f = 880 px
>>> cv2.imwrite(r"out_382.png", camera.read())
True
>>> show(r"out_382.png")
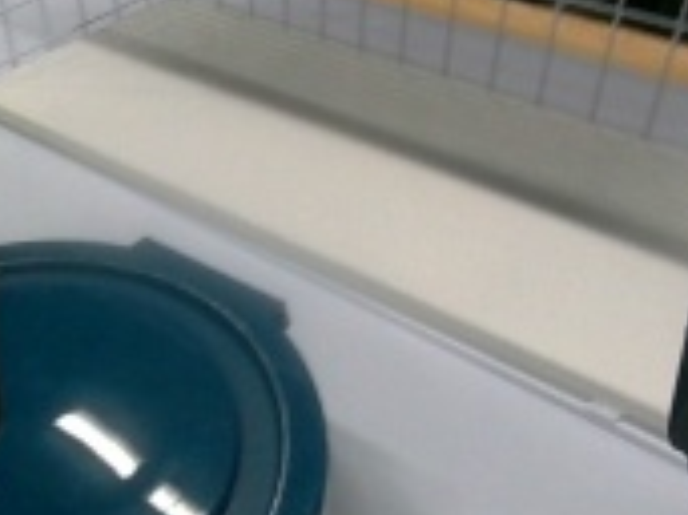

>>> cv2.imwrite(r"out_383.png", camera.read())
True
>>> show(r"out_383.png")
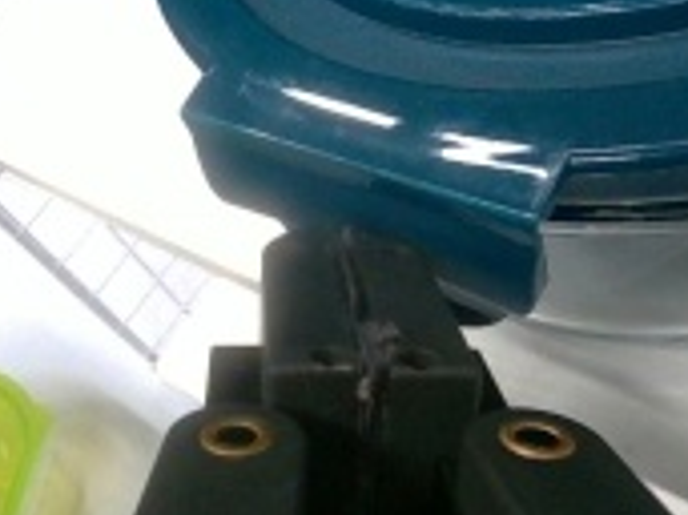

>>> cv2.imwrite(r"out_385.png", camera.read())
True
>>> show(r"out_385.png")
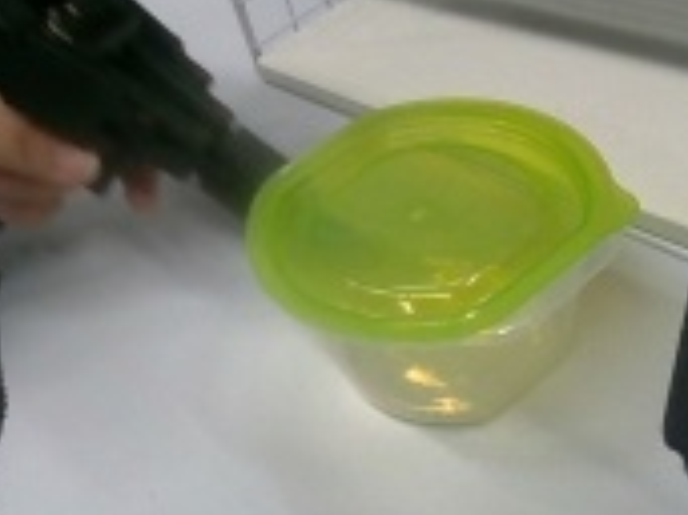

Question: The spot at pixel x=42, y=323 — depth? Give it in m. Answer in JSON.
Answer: {"answer_m": 0.358}

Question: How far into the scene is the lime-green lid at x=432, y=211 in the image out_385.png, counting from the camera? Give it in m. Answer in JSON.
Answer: {"answer_m": 0.265}

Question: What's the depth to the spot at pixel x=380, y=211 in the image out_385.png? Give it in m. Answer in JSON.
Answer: {"answer_m": 0.270}

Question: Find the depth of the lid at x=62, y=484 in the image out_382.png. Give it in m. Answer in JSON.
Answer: {"answer_m": 0.179}

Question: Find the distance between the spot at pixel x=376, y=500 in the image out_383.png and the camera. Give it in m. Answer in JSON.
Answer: {"answer_m": 0.082}

